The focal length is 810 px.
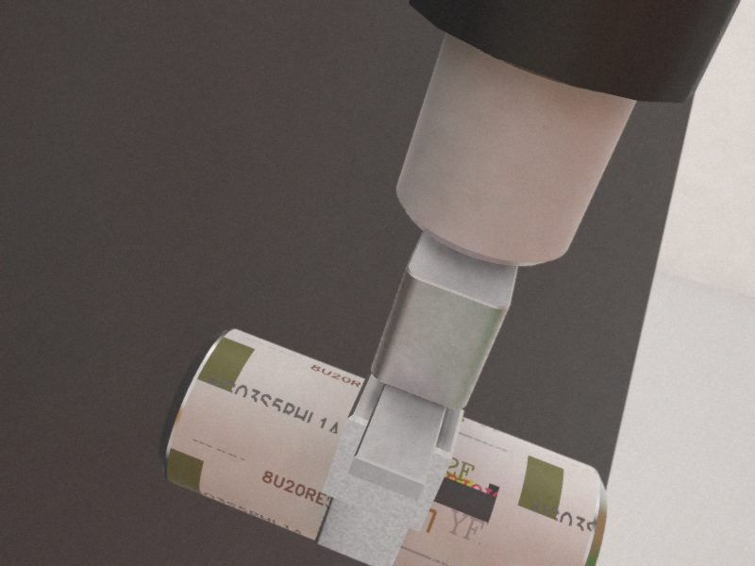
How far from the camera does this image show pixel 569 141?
0.580 ft

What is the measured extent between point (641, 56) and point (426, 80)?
0.29m

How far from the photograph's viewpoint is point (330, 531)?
22.7cm

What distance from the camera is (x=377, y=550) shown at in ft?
0.74

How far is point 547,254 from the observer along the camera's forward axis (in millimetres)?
196

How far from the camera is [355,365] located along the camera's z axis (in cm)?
47.2

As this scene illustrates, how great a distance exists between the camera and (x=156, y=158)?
1.027 feet

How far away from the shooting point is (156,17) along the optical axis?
29.4 centimetres

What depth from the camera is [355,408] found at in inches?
7.66

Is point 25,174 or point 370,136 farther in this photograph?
point 370,136

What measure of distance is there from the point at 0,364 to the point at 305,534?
12.7 centimetres

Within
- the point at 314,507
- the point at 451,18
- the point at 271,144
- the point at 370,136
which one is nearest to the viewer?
the point at 451,18

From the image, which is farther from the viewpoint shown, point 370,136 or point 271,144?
point 370,136

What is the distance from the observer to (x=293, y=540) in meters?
0.47

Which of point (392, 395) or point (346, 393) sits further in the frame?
point (346, 393)

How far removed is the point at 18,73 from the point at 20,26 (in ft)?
0.05

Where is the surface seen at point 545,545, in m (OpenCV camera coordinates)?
(0.048, 0.075, 0.232)

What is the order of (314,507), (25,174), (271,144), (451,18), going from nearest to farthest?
(451,18)
(314,507)
(25,174)
(271,144)

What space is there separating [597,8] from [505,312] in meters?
0.07

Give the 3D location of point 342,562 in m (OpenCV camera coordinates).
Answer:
(-0.023, 0.184, 0.531)

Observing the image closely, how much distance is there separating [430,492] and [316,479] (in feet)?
0.17

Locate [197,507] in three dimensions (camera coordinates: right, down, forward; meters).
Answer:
(-0.088, 0.110, 0.396)

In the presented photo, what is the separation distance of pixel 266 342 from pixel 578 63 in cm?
14.5
